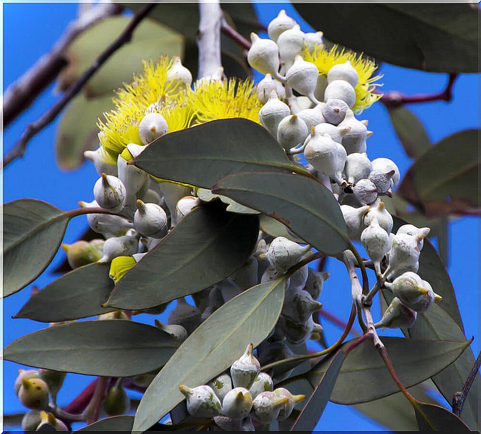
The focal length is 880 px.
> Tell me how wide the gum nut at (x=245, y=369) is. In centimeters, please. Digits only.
1.2
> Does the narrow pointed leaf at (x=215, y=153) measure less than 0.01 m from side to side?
No.
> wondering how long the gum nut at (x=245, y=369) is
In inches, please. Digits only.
0.8
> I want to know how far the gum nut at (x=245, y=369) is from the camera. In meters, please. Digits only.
0.387
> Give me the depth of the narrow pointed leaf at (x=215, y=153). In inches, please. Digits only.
15.9
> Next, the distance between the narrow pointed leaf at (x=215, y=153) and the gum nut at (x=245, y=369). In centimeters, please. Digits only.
9.8
